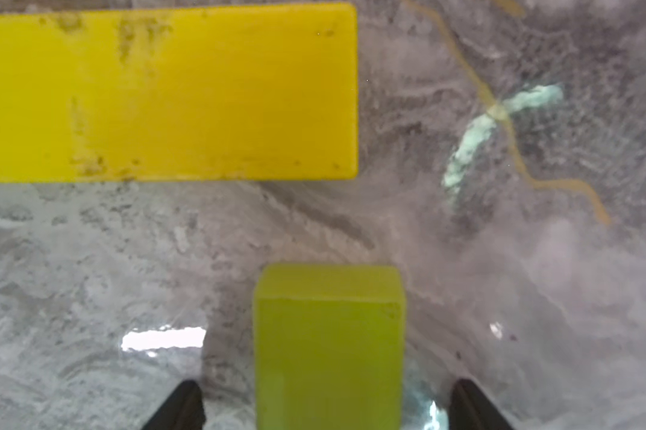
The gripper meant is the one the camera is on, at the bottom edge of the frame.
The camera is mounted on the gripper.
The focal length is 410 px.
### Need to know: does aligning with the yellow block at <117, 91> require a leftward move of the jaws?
yes

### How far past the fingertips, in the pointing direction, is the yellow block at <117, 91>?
The gripper's remaining advance to be level with the yellow block at <117, 91> is 8 millimetres.

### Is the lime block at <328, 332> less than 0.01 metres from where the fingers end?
no

